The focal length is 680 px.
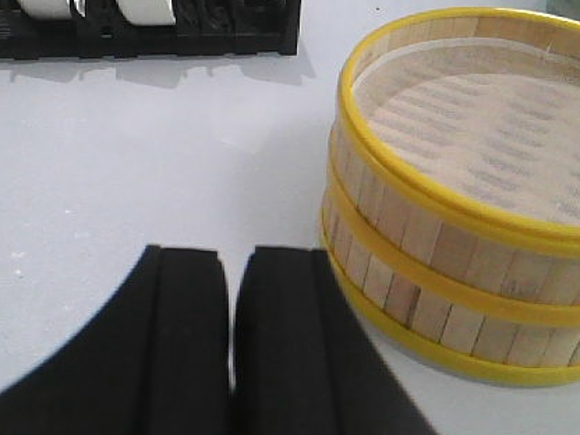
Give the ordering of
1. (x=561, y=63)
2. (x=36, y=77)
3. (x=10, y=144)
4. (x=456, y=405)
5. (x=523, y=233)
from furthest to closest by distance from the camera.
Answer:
1. (x=36, y=77)
2. (x=10, y=144)
3. (x=561, y=63)
4. (x=456, y=405)
5. (x=523, y=233)

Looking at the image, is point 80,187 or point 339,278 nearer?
point 339,278

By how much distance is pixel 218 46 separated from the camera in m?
0.66

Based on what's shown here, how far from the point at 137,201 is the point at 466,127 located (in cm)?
23.7

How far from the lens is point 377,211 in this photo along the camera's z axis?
0.39 metres

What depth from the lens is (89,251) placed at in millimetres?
460

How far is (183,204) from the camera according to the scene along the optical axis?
506 millimetres

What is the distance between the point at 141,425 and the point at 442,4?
790 millimetres

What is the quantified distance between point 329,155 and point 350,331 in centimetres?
35.4

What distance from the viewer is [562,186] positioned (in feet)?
1.34

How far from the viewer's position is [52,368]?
0.08 m

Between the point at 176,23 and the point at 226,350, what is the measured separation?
60.5cm

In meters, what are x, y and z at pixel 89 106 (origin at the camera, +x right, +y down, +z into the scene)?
(-0.177, -0.097, 0.587)

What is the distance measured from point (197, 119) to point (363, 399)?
0.52 m

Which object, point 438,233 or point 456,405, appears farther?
point 456,405

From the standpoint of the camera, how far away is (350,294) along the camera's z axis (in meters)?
0.45

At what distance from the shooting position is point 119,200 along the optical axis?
1.647ft

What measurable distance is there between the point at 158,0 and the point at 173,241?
0.26 m

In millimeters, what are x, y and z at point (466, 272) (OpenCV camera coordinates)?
(90, 27, 367)

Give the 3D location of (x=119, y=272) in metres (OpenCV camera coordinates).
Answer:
(-0.113, 0.036, 0.450)

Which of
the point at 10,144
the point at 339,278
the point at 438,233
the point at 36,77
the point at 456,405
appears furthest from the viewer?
the point at 36,77

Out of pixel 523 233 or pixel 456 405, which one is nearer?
pixel 523 233

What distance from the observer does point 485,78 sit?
0.48m
